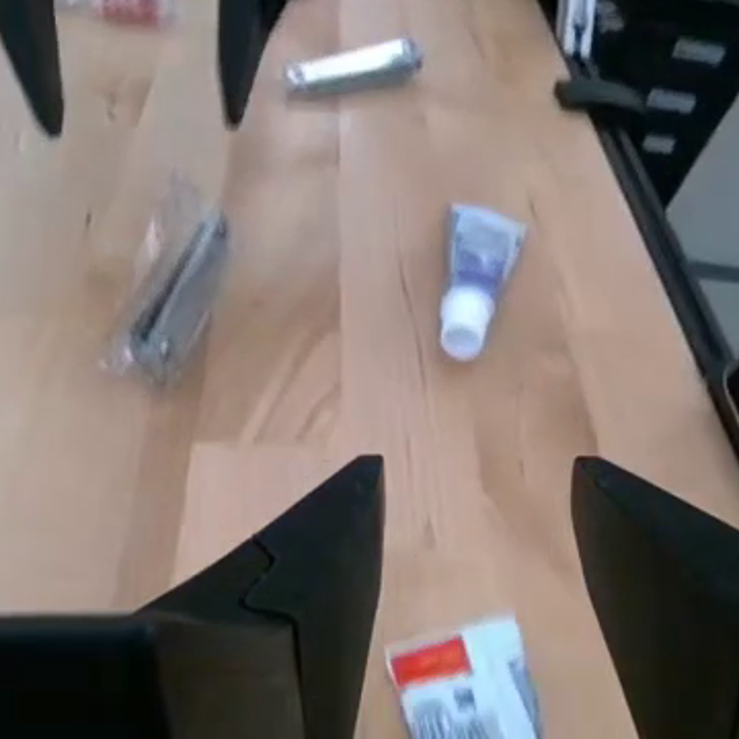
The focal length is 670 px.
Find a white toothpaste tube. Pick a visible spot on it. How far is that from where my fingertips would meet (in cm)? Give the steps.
Where the fingertips would meet: at (483, 491), depth ≈ 11.0 cm
White toothpaste tube: at (460, 674), depth ≈ 17.3 cm
Ahead = object depth - fingertip depth = 17.3 - 11.0 = 6.3 cm
Right of the fingertips ≈ 0.0 cm
Down from the fingertips ≈ 5.9 cm
Distance = sqrt(ahead^2 + right^2 + down^2) = sqrt(6.3^2 + 0.0^2 + 5.9^2) = 8.6 cm
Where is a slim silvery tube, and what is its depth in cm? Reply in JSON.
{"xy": [378, 64], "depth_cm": 35.6}
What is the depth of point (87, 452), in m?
0.197
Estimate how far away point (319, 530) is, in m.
0.078
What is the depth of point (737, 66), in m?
0.568
